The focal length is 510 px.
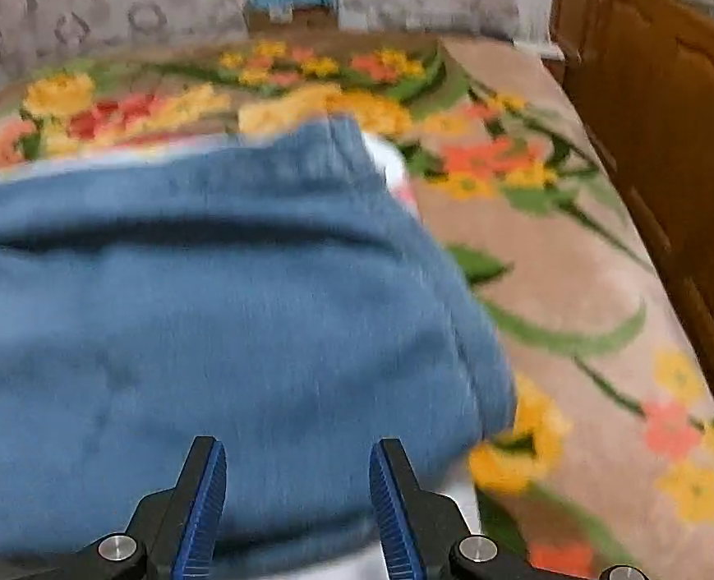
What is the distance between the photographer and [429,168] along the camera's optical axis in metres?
0.787

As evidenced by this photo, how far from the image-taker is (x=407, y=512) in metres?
0.087

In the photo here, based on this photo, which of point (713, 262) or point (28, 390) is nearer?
point (28, 390)

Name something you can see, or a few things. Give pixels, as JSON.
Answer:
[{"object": "bed", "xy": [589, 292]}]

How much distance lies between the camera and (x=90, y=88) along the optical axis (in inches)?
43.07

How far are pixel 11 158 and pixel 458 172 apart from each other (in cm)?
88.9

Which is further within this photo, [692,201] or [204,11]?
[204,11]

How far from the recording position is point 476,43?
1240mm

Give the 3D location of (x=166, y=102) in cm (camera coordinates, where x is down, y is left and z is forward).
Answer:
(-41.5, 40.1, 100.0)

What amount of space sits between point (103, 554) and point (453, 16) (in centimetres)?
209.5

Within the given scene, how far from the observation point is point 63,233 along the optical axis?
0.254 metres

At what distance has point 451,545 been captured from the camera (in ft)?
0.256

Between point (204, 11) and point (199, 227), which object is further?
point (204, 11)

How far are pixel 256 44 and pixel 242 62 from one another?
13.0 cm

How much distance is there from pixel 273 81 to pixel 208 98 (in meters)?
0.146

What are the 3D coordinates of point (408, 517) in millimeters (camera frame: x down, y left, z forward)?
(41, -10, 86)

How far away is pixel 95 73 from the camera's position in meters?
1.158

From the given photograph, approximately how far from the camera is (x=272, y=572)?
174 mm
